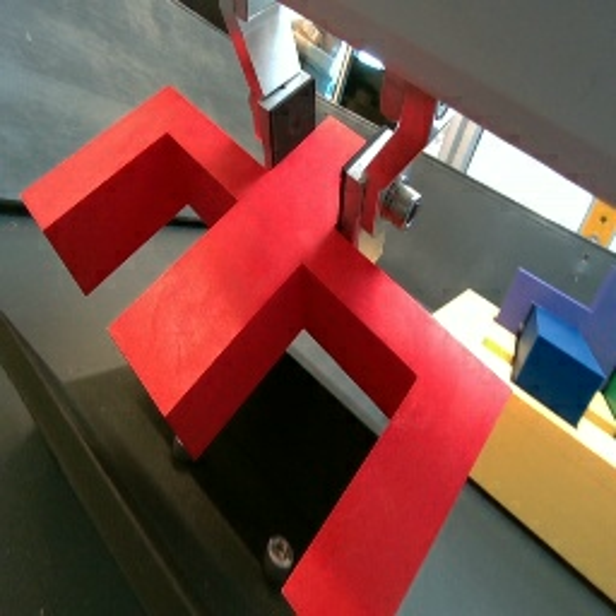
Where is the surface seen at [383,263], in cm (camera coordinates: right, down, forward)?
(12.4, -5.0, 56.4)

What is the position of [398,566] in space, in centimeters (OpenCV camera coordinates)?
(2.1, 4.3, 8.2)

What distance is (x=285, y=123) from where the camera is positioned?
0.134m

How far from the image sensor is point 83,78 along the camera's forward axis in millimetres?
304

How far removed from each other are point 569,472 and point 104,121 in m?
0.379

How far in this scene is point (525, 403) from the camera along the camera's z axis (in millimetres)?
217

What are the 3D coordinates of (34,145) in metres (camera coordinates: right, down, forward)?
(-0.186, -0.085, 0.260)

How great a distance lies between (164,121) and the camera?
0.147m

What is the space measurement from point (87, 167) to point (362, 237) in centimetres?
10.2

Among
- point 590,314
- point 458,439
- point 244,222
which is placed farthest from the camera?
point 590,314

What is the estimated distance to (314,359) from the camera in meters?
0.275

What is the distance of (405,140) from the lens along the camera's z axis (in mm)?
100

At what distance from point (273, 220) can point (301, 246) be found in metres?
0.013

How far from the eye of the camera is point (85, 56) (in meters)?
0.311

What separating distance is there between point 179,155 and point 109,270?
0.046 m

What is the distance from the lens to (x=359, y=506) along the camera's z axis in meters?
0.087

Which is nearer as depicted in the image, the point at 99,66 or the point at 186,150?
the point at 186,150

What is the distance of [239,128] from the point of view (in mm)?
469

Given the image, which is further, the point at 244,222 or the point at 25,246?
the point at 25,246

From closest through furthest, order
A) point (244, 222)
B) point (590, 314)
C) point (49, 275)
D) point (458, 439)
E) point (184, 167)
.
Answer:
1. point (458, 439)
2. point (244, 222)
3. point (184, 167)
4. point (49, 275)
5. point (590, 314)

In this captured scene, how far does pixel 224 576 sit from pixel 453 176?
0.507 metres

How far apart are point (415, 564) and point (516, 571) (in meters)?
0.153
